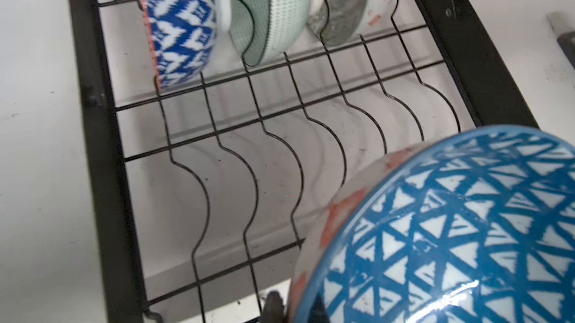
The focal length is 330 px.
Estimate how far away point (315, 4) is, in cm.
24.5
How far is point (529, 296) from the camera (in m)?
0.12
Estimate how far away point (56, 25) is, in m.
0.28
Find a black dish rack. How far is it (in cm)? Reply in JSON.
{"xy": [487, 89], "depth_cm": 25.6}
